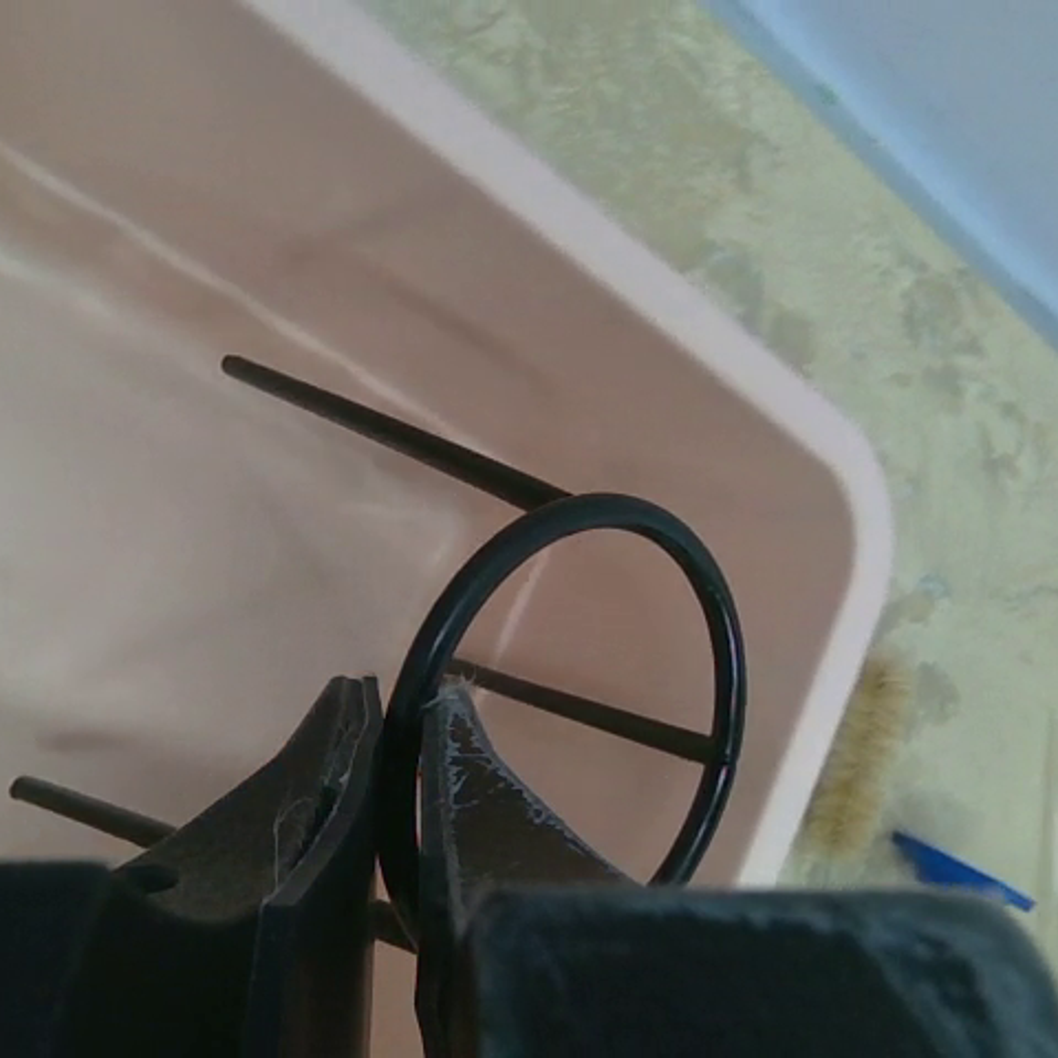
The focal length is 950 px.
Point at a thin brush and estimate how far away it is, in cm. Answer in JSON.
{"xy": [840, 832], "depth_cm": 41.3}
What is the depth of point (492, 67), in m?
0.31
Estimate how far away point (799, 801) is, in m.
0.19
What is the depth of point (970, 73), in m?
0.35
